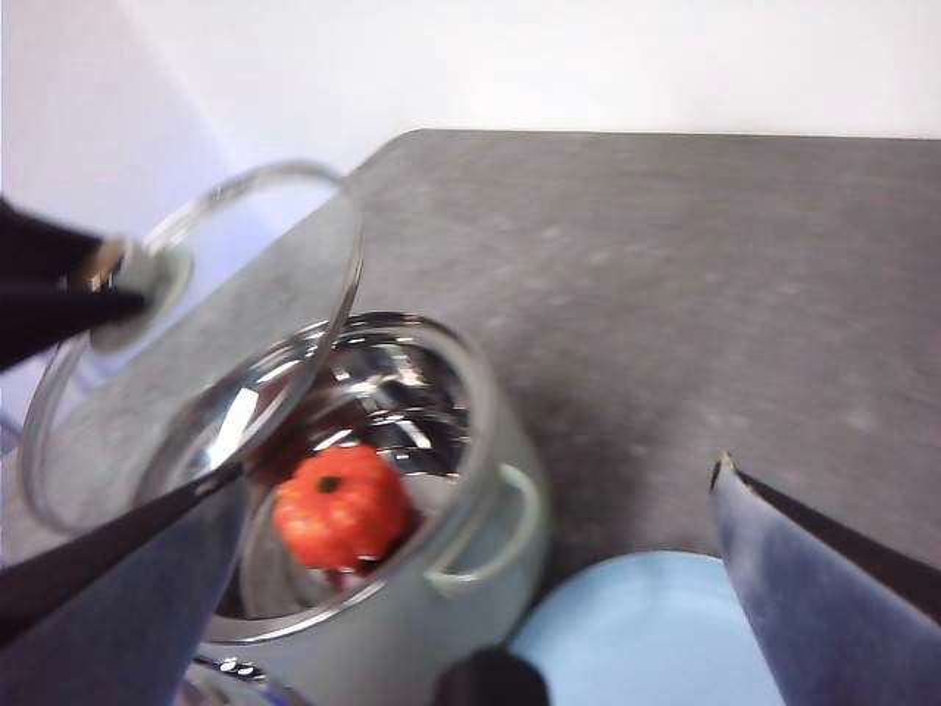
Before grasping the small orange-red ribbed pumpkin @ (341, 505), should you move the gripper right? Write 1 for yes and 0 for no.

0

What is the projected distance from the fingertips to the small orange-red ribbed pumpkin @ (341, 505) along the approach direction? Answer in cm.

22.1 centimeters

